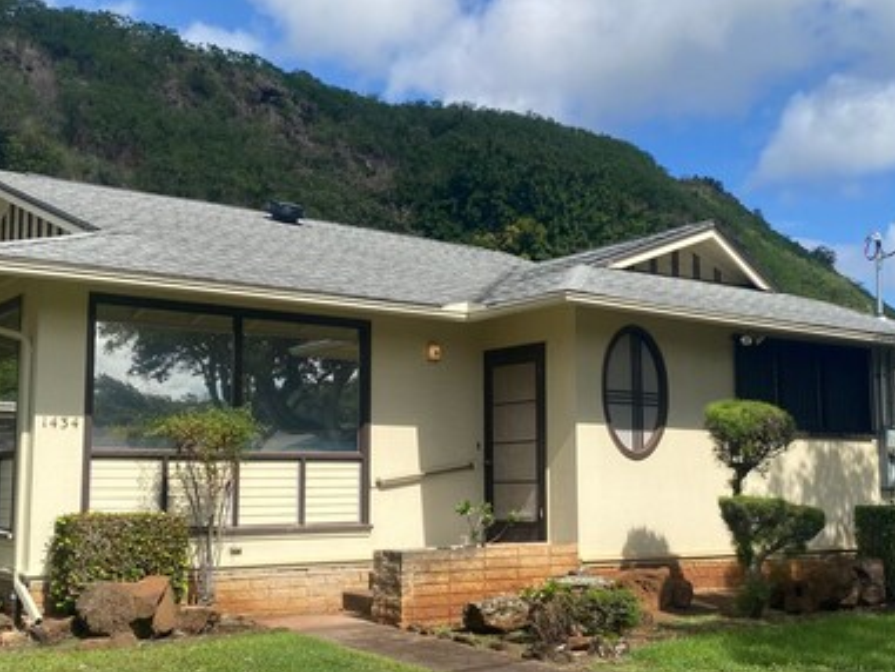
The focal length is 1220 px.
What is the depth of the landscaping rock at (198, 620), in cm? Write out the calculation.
Opposite edges: (176, 619), (219, 620)
Real span ≈ 34.0 cm
Apparent span = √((219 - 176)² + (620 - 619)²) = 43 px
Distance from the camera = focal length · real span / apparent span = 1220 · 34.0 / 43 = 964.7 cm
